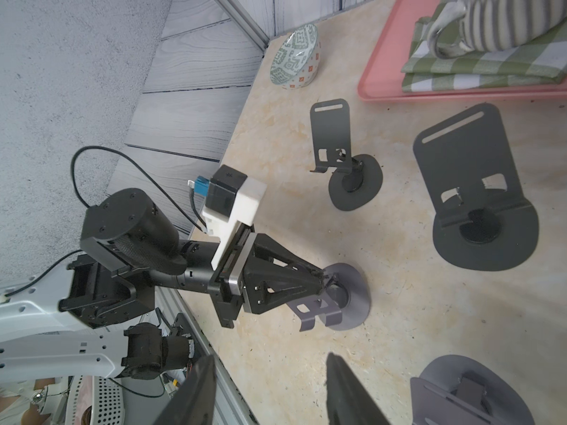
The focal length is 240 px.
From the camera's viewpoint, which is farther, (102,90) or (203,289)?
(102,90)

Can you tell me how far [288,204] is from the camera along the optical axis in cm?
44.6

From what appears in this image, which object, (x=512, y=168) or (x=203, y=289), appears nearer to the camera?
(x=512, y=168)

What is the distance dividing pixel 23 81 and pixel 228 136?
433 mm

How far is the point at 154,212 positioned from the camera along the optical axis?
0.678 ft

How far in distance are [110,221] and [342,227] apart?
28.7 cm

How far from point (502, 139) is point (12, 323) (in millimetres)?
469

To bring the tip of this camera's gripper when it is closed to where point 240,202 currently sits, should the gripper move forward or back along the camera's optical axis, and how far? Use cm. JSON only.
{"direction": "forward", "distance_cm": 9.5}

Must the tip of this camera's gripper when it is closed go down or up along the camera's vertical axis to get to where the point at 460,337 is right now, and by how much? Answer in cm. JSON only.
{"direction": "down", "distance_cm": 6.0}

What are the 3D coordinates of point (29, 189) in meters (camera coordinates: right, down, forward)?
(-0.546, -0.046, 0.486)

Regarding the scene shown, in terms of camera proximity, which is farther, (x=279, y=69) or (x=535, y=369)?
(x=279, y=69)

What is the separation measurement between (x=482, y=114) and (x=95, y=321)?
395 millimetres

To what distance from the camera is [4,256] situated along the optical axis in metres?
0.485

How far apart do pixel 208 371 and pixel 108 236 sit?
0.534 ft

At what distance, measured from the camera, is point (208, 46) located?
63.6 centimetres

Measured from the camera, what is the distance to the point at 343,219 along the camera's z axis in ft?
1.189

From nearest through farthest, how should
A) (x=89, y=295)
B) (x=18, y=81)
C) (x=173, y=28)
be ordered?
(x=89, y=295) → (x=18, y=81) → (x=173, y=28)

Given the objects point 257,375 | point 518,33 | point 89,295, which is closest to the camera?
point 89,295

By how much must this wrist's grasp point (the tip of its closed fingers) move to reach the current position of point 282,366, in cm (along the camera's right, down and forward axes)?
(0.2, 16.5, 26.3)

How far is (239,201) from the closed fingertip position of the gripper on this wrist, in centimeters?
11.8

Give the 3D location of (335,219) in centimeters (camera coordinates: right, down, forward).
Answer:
(7.9, 1.2, 37.2)

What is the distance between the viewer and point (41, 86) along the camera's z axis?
465mm

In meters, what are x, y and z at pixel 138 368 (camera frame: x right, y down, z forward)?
(-0.261, 0.260, 0.401)

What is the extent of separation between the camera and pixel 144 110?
22.96 inches

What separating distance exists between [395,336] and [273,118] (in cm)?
46.1

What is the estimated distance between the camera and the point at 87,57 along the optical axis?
1.636 ft

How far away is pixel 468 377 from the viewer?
0.744 ft
